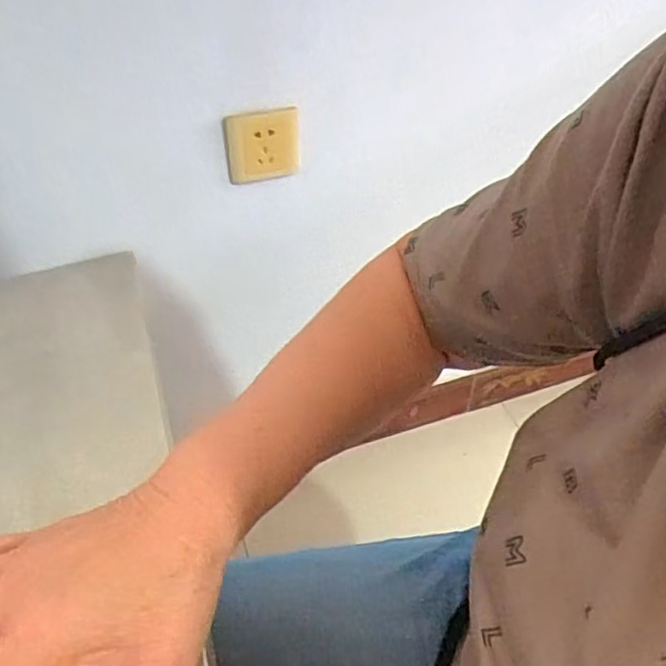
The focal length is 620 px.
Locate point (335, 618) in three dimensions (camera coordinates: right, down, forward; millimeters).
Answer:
(2, 195, 424)

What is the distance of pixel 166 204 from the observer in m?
0.77

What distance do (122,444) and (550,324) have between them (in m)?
0.24

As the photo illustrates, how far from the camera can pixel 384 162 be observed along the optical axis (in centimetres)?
79.6

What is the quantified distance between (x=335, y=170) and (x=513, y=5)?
270 millimetres

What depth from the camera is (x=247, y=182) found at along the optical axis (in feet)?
2.48

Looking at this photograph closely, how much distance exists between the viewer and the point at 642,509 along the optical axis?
212 mm

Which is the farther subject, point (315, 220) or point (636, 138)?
point (315, 220)

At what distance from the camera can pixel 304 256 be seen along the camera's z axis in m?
0.92

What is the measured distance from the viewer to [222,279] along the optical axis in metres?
0.92

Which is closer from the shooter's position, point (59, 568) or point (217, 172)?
point (59, 568)

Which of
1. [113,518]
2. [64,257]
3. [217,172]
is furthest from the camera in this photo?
[64,257]

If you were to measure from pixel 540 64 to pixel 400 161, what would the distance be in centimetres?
19.6

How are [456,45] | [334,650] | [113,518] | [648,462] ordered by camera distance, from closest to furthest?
[648,462], [113,518], [334,650], [456,45]

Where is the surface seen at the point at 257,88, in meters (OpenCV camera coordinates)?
(-0.075, -0.244, 0.619)

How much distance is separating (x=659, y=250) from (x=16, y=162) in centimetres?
67.2

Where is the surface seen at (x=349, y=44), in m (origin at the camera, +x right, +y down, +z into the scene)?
(0.014, -0.250, 0.539)

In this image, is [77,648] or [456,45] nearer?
[77,648]

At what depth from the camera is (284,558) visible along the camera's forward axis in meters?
0.46

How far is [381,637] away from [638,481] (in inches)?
10.37

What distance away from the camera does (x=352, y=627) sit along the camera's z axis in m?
0.42

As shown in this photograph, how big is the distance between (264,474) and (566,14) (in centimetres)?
62.2

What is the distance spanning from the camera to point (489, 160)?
0.88 metres
